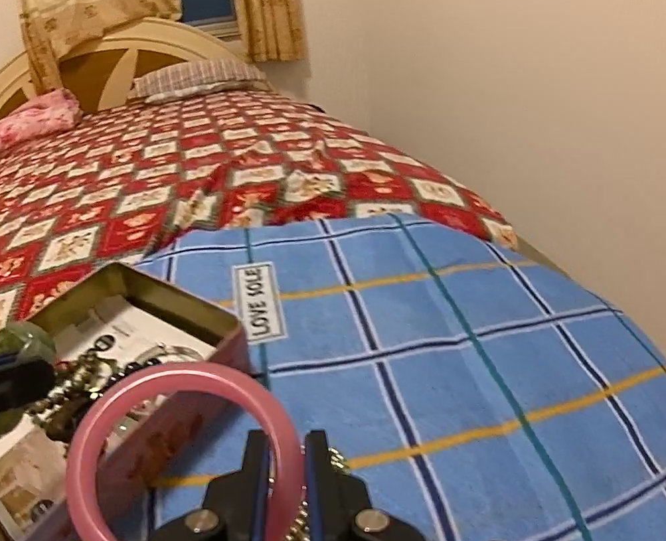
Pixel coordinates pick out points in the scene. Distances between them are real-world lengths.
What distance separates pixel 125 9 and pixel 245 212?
6.527ft

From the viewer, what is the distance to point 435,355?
0.913ft

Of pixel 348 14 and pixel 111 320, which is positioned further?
pixel 348 14

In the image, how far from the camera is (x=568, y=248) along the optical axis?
126.4cm

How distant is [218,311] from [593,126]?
1.296 m

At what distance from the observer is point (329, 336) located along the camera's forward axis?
29.9 cm

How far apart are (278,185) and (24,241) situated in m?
0.382

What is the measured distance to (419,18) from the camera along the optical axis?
1.690m

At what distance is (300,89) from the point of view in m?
2.269

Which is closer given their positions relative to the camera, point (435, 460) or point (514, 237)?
point (435, 460)

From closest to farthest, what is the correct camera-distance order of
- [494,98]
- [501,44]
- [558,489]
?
[558,489] → [501,44] → [494,98]

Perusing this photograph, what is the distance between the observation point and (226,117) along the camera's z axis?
114.7 cm

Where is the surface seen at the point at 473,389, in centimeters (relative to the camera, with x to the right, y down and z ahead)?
(9.5, 7.5, 25.2)

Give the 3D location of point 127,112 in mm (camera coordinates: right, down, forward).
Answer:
(-915, -779, 1626)

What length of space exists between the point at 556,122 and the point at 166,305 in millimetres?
1377

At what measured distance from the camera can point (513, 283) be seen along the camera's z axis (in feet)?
1.112

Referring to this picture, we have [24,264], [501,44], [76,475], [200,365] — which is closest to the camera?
[76,475]

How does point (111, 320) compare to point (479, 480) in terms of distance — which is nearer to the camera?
point (479, 480)

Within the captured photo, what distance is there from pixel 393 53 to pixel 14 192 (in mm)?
1922

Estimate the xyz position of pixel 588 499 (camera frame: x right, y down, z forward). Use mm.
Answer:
(156, 122, 175)

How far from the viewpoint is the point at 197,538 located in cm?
6.2

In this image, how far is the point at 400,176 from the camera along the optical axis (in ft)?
2.015

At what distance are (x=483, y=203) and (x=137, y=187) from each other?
22.36 inches
